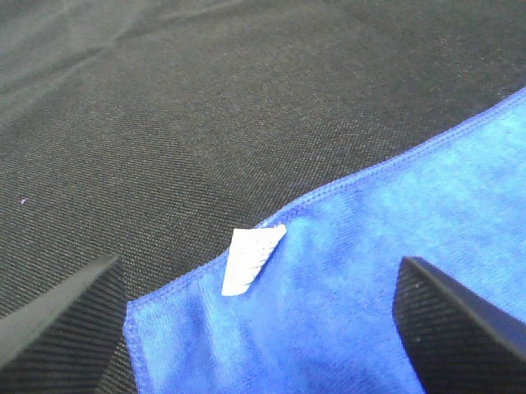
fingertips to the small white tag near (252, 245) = 6.0cm
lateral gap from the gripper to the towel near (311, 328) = Right: 2.0cm
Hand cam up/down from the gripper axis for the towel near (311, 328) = Down
